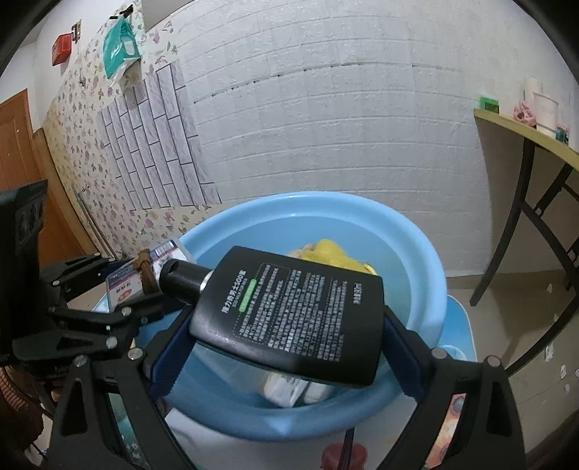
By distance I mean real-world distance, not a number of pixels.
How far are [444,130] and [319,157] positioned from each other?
1.290 ft

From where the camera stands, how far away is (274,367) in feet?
0.28

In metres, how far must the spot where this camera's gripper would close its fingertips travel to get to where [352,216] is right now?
0.14

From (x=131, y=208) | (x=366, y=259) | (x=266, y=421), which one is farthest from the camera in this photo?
(x=131, y=208)

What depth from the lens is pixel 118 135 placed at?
0.71m

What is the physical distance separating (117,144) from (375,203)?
1129 millimetres

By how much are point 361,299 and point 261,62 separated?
66.5 centimetres

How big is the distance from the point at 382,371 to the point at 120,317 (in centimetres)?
14.7

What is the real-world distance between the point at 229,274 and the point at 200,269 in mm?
21

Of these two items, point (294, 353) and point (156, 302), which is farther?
point (156, 302)

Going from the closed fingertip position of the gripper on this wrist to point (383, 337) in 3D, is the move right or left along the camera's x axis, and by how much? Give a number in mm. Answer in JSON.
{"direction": "right", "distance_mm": 44}

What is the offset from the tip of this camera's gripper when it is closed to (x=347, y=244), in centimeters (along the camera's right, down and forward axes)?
(6.7, -3.5, 11.3)

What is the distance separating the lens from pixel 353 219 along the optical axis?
236mm

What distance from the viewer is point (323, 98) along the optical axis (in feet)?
1.67

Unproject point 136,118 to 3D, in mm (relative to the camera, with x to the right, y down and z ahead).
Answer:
(-617, -516, 651)

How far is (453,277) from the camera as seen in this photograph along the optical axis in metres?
0.74

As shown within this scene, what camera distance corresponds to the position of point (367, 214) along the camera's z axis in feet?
0.72

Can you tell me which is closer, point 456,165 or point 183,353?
point 183,353

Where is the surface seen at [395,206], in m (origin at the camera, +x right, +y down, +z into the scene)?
(0.349, -0.121, 0.651)

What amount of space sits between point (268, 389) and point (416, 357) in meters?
0.09

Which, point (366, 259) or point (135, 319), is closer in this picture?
point (135, 319)

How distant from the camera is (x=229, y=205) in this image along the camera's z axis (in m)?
0.82

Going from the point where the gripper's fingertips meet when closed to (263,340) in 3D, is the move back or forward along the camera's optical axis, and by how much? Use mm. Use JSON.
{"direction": "back", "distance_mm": 40}

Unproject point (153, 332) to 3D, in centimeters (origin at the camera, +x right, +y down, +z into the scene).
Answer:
(-10.2, 6.7, 13.8)

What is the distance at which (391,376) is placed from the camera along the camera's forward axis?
83 millimetres

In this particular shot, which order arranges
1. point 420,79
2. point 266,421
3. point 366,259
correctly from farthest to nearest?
point 420,79 → point 366,259 → point 266,421

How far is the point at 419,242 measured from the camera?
158 mm
